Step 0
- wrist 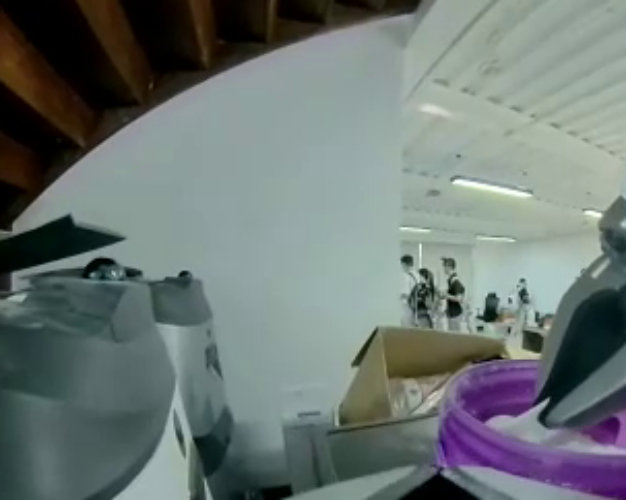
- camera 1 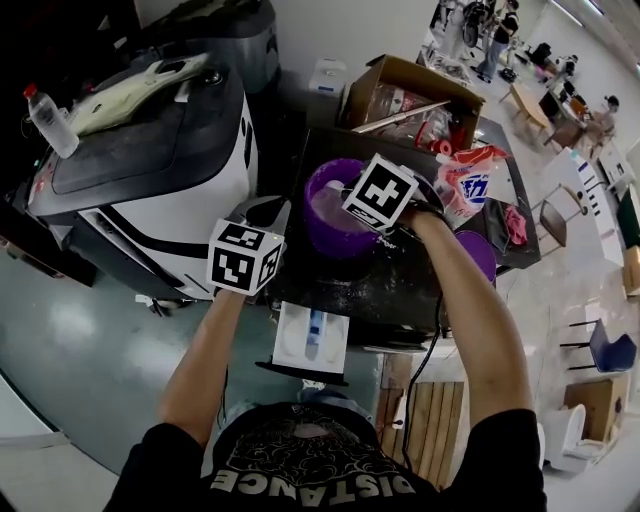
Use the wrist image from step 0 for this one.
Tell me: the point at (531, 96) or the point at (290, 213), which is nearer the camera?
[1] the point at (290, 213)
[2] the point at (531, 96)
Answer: 1
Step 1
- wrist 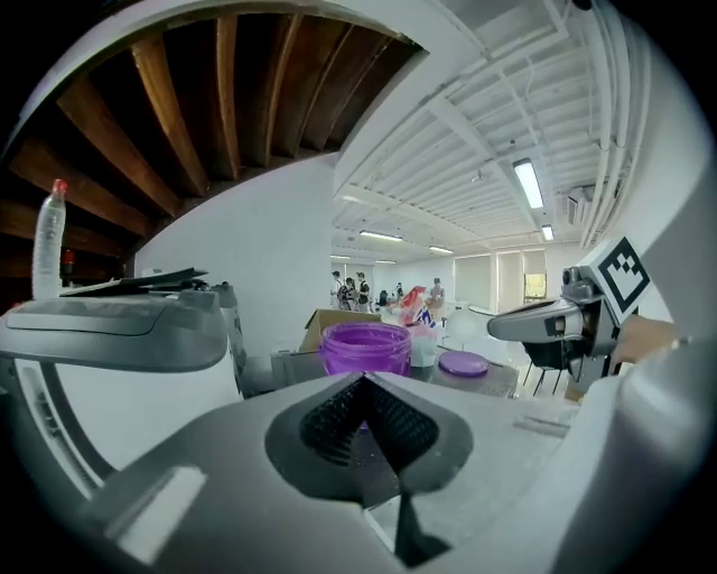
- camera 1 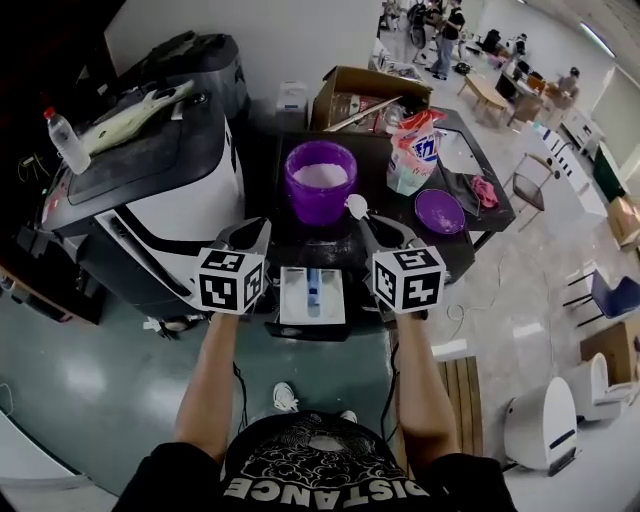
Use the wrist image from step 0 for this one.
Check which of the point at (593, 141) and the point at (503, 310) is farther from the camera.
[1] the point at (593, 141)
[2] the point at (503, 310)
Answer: 2
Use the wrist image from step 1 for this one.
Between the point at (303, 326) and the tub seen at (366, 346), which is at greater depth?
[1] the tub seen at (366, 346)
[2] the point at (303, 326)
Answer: 2
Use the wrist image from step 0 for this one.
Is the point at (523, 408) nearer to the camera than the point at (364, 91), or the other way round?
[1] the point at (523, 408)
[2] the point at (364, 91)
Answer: 1
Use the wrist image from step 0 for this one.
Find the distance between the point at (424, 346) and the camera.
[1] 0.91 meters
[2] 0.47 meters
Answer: 1
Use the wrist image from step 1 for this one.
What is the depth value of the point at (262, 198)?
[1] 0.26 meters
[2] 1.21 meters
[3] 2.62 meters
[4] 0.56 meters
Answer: 2
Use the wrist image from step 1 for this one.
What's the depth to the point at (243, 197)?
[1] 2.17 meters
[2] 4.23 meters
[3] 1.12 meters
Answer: 3
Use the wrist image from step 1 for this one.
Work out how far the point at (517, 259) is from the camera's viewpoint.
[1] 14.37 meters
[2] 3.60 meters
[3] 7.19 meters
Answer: 2
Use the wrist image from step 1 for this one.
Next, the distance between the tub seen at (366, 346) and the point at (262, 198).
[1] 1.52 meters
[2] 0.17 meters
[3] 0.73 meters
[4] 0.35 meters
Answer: 1
